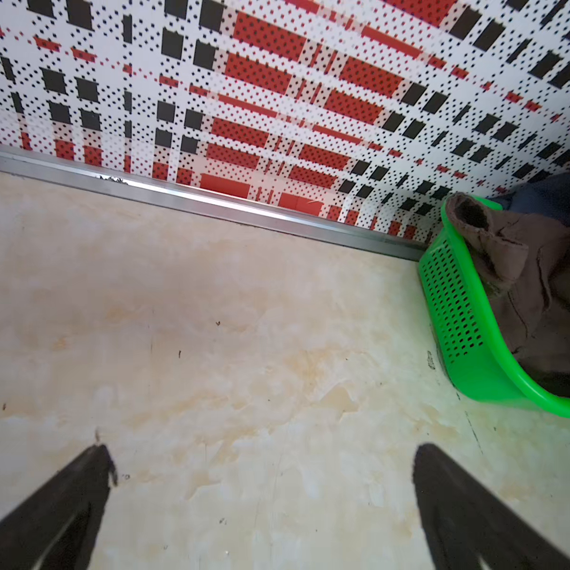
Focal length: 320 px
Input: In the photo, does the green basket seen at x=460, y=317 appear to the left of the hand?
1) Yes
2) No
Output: 2)
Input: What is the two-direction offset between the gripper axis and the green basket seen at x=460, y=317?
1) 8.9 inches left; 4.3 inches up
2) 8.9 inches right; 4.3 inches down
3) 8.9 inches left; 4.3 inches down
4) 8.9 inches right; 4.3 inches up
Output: 2)
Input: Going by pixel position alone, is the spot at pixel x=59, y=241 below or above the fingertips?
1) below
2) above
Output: 2)
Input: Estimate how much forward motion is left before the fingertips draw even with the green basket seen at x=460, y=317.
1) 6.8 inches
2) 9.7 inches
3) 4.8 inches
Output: 2)
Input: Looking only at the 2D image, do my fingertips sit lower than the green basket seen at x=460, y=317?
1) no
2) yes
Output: 2)
